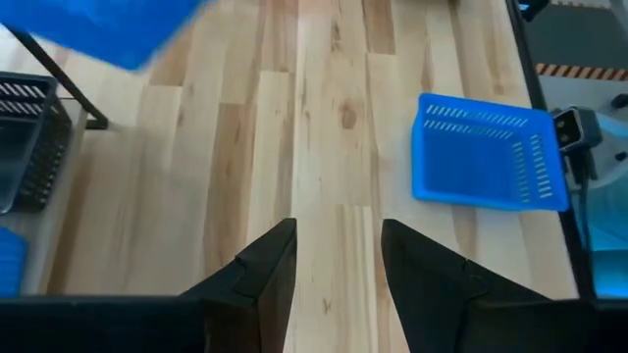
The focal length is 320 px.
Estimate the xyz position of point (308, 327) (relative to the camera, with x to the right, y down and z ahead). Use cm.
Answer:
(-0.8, 14.5, 31.1)

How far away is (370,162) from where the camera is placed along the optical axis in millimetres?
374

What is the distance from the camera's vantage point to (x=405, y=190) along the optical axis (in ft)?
1.21

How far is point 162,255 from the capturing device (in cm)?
31.5

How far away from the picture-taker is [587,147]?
356 mm

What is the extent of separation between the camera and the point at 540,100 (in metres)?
0.43

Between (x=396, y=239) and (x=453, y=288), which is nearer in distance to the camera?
(x=453, y=288)

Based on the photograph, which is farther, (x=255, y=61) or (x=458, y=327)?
(x=255, y=61)

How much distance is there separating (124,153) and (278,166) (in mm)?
167

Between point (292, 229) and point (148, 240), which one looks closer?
point (292, 229)

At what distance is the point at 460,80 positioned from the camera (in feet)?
1.40

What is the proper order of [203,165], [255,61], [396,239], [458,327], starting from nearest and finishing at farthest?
[458,327]
[396,239]
[203,165]
[255,61]

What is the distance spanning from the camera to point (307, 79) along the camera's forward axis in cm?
39.9

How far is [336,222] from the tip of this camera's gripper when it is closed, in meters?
0.24

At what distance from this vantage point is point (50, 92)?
0.834ft

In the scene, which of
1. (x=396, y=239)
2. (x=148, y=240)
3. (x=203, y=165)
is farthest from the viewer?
(x=203, y=165)

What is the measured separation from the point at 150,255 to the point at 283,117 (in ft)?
0.67

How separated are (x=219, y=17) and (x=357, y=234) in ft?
1.08

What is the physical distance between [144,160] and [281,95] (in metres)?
0.17

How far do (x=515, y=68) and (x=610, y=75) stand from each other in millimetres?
1745

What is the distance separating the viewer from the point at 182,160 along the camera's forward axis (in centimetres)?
34.7

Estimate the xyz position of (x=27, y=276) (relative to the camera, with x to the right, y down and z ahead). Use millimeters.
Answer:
(-231, 77, 252)

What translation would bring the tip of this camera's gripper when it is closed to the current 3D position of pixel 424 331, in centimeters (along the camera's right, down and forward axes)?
(1.6, 1.8, -3.3)

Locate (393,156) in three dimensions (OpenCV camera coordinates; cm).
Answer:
(9.3, -2.8, 38.0)

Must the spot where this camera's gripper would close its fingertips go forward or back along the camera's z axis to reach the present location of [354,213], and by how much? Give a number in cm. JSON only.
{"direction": "forward", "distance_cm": 24.3}

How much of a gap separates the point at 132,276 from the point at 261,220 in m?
0.13

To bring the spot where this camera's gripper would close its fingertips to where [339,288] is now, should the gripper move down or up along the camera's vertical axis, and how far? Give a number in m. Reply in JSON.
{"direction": "down", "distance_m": 0.093}
